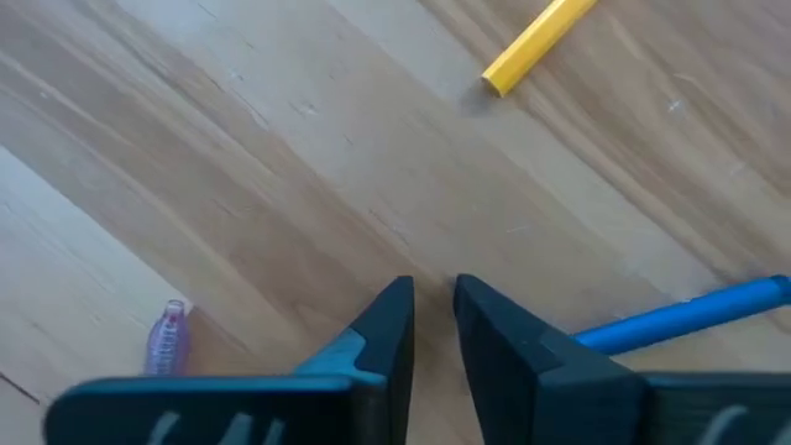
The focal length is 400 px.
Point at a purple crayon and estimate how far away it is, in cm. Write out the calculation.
Position in the image: (167, 336)
Opposite edges: (148, 335), (190, 339)
Size in pixels = sqrt((190 - 148)^2 + (339 - 335)^2) = 42 px
Physical size: about 1.1 cm
Distance = focal length * physical size / size in pixels = 400 * 1.1 / 42 = 10.5 cm
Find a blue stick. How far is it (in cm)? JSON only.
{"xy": [680, 314], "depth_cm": 9.9}
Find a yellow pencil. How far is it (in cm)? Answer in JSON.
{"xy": [537, 45], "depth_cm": 9.4}
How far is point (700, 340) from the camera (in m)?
0.103
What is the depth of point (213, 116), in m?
0.103
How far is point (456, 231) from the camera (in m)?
0.103
